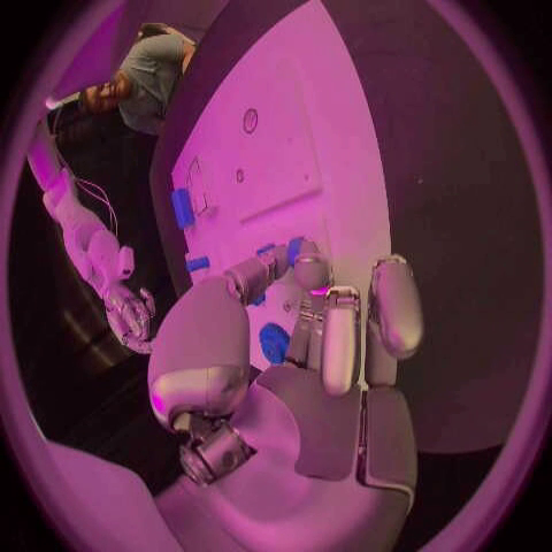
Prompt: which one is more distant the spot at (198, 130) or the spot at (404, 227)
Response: spot at (198, 130)

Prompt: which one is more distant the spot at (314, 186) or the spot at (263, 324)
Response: spot at (263, 324)

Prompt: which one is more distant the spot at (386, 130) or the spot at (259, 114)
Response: spot at (259, 114)

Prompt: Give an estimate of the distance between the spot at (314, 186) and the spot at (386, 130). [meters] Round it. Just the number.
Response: 0.07

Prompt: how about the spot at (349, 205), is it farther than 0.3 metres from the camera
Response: No

